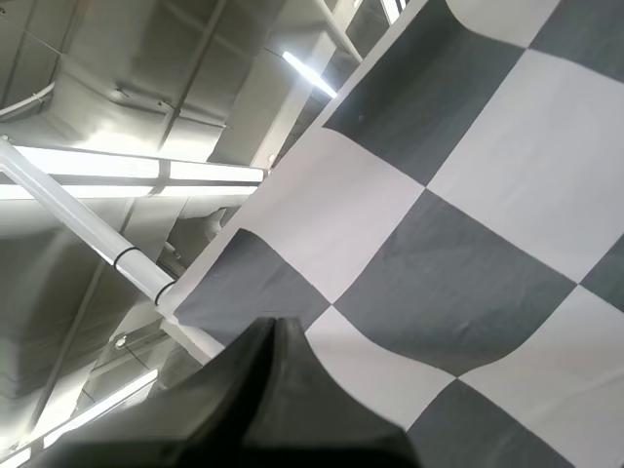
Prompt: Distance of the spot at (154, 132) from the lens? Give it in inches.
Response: Maybe 82.1 inches.

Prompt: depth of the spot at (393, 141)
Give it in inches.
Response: 14.7 inches.

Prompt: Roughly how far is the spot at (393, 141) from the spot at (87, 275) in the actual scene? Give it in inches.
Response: Around 91.4 inches.

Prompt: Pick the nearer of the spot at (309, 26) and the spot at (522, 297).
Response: Going with the spot at (522, 297).

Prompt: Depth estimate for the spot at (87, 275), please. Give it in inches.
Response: 85.9 inches or so.

